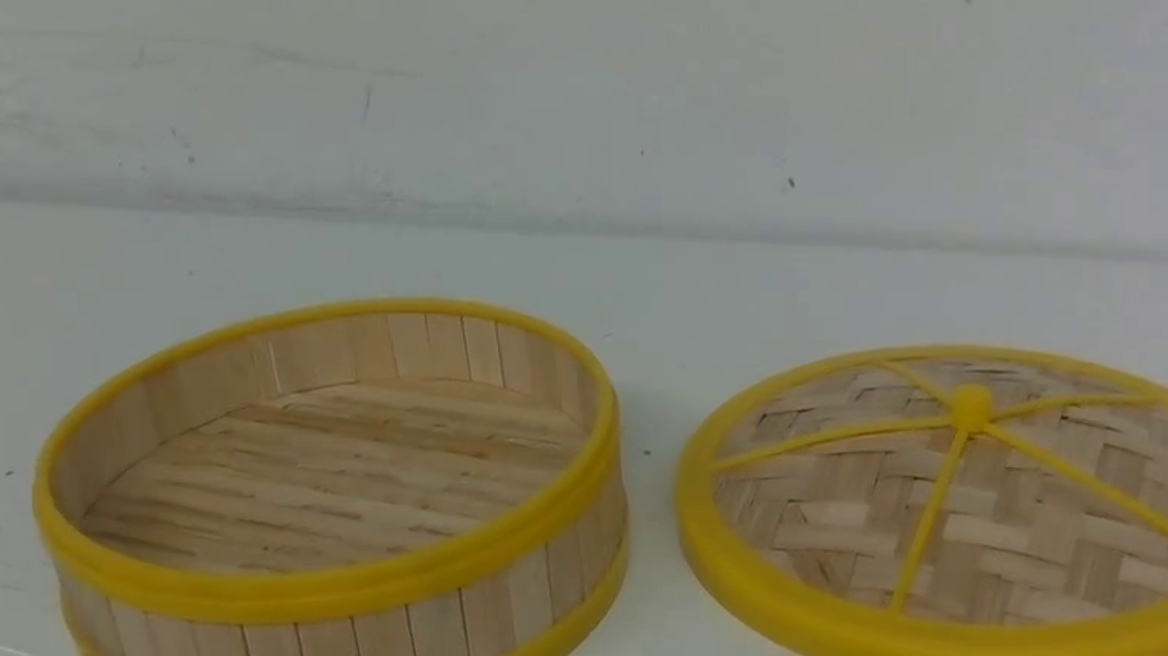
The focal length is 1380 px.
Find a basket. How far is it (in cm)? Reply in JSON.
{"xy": [328, 490], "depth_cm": 55.5}
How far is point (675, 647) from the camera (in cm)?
48.9
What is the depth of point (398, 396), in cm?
61.4
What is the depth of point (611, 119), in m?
0.797
